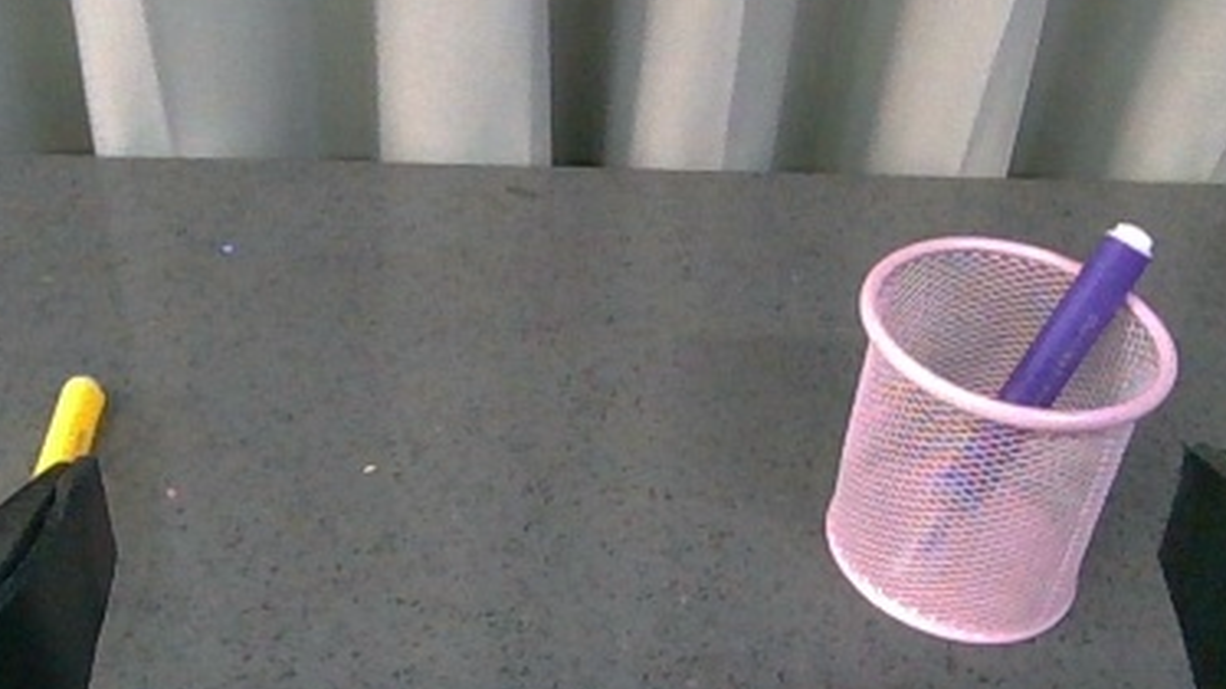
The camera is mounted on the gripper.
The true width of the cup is 7.7 centimetres.
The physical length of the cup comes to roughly 12.7 centimetres.
